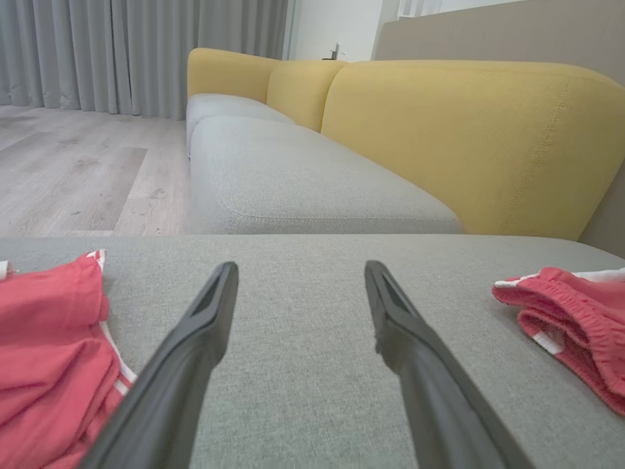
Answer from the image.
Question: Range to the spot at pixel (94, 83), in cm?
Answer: approx. 289.3 cm

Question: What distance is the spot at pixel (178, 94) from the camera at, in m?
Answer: approx. 3.211 m

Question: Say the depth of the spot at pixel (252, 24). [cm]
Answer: approx. 319.3 cm

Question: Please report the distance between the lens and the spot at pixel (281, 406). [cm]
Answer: approx. 17.7 cm

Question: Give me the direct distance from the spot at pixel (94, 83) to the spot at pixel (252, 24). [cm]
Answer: approx. 161.7 cm

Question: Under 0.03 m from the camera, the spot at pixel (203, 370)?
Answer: no

